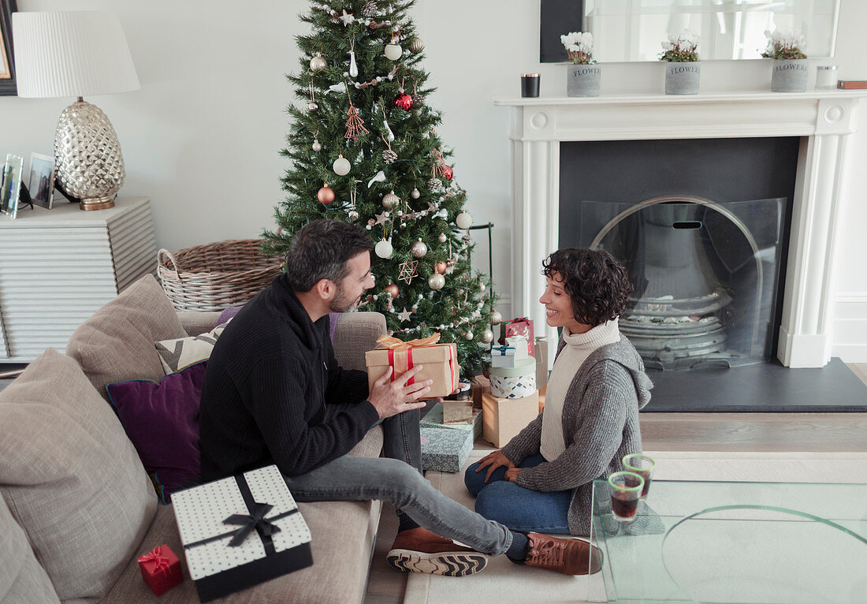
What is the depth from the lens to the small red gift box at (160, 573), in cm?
142.6
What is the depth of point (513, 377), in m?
2.602
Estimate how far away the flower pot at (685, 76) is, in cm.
289.3
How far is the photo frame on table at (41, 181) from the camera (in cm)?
312.9
